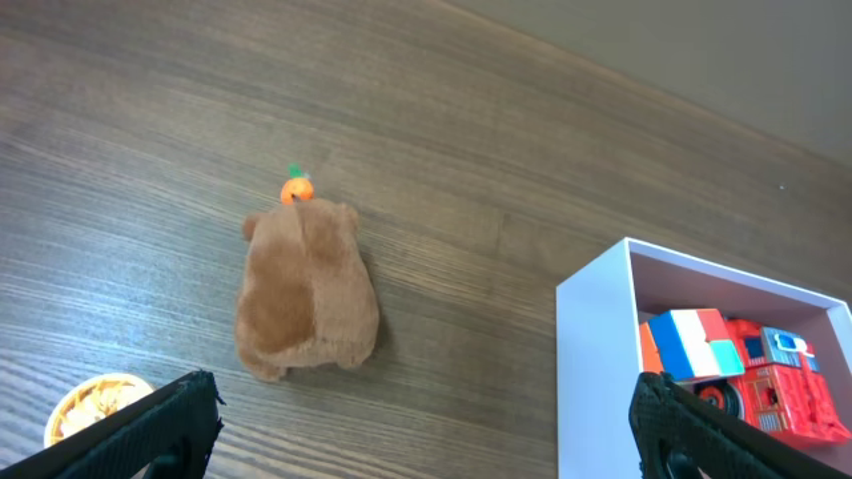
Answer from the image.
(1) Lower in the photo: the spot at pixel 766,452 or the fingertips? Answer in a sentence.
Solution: The spot at pixel 766,452 is lower in the photo.
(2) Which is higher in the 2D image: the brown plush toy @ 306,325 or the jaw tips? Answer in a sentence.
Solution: In the 2D image, the brown plush toy @ 306,325 appears higher than the jaw tips.
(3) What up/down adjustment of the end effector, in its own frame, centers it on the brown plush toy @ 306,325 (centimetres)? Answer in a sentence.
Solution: The up/down move of the end effector in its own frame that lines it up with the brown plush toy @ 306,325 is 6.3 cm down.
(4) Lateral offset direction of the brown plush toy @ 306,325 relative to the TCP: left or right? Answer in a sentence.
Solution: The brown plush toy @ 306,325 is positioned to the gripper's left.
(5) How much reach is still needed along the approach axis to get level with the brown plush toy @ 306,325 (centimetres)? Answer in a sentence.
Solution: In the pointing direction, the distance still to close between the jaws and the brown plush toy @ 306,325 is 10.8 cm.
